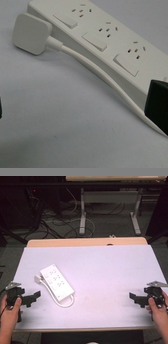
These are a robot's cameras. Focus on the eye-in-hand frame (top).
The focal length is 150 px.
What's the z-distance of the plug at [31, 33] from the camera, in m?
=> approximately 0.151m
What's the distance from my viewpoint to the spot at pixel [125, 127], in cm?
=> approximately 16.2cm
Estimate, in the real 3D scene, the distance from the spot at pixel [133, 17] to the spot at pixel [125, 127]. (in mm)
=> approximately 221mm
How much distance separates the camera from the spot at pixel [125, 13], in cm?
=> approximately 29.2cm
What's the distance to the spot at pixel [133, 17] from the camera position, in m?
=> approximately 0.296m
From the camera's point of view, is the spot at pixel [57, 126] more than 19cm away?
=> no
